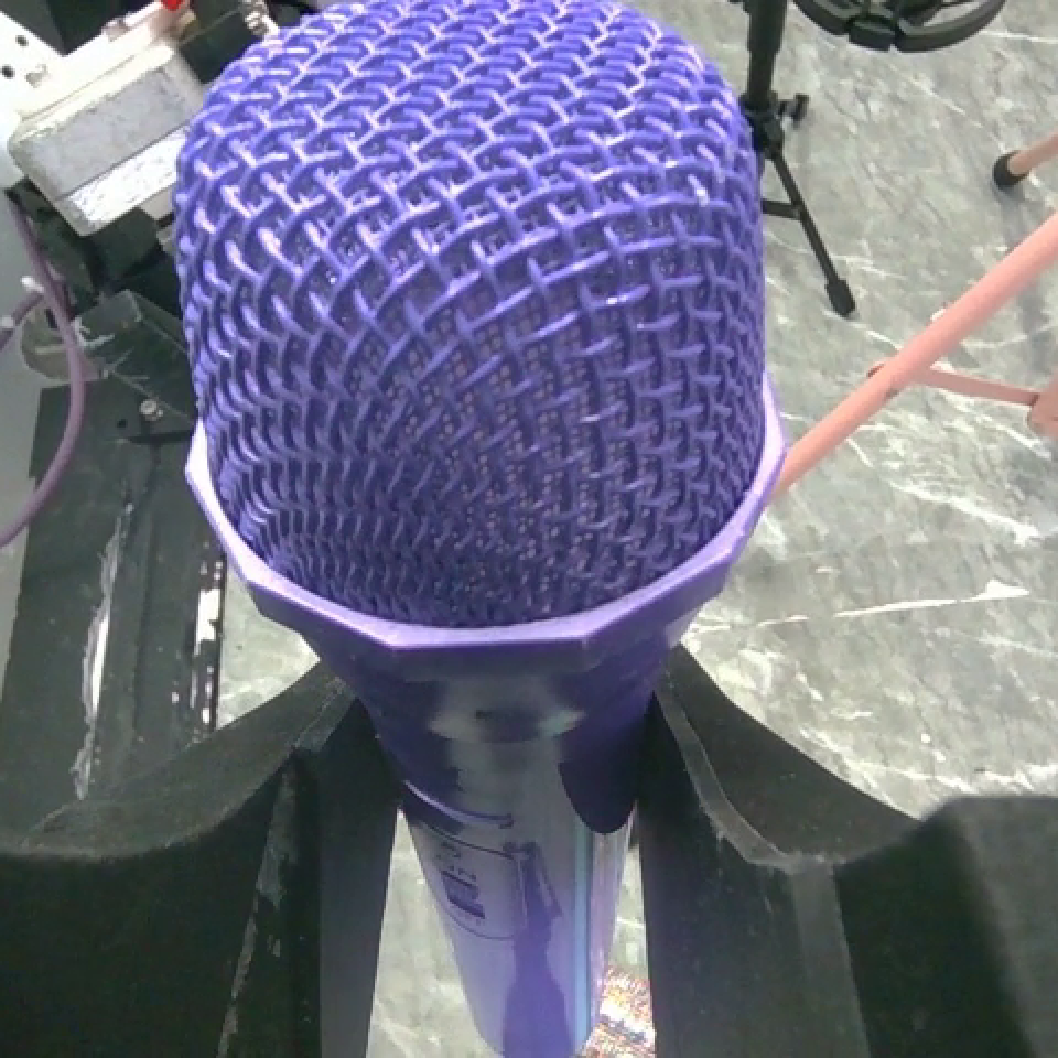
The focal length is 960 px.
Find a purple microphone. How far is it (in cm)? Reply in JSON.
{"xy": [474, 331], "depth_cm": 6.1}
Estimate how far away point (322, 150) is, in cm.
6.4
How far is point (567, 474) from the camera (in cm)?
6.8
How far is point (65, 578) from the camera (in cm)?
54.5
